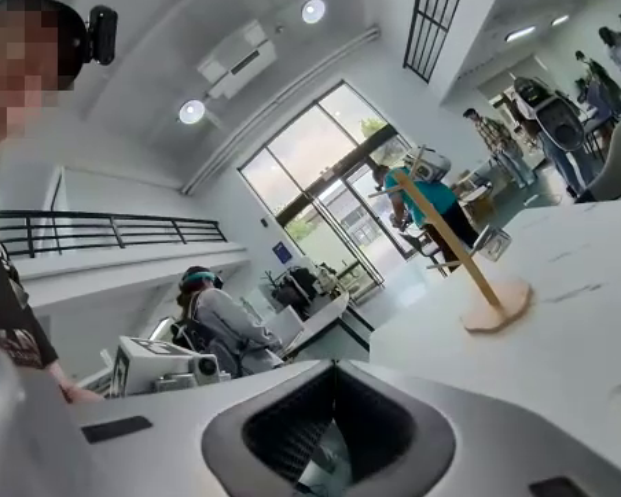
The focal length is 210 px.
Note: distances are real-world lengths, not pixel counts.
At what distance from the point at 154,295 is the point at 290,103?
488.9cm

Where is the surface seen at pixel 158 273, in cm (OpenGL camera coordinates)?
(-218.3, -32.9, -267.9)

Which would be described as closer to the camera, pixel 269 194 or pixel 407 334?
pixel 407 334

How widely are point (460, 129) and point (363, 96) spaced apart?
2226 millimetres

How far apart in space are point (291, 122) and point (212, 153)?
6.484 feet

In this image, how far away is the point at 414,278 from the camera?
10.655ft

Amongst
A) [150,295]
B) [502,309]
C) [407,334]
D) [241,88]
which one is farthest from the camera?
[241,88]

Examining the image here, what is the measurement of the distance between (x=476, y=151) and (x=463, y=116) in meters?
0.776

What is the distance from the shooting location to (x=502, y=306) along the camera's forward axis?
0.282 metres

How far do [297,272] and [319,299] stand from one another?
0.745 m

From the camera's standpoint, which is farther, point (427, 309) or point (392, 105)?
point (392, 105)

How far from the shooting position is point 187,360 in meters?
0.156

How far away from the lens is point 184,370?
0.152 meters

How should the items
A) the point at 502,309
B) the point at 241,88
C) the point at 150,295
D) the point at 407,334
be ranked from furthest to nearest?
the point at 241,88, the point at 150,295, the point at 407,334, the point at 502,309

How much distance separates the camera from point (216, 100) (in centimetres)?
380.0

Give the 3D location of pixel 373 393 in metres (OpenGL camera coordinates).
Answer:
(0.025, -0.061, -0.072)

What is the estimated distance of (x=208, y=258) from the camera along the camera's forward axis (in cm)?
379.8

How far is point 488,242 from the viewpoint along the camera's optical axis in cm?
29.0

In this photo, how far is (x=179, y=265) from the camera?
10.165ft

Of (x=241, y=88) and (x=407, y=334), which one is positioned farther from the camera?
(x=241, y=88)

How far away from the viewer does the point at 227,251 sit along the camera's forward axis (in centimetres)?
440.8

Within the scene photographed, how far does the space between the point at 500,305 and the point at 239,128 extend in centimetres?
516.0

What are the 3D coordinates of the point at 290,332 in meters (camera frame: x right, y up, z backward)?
(-0.199, -0.785, -1.853)
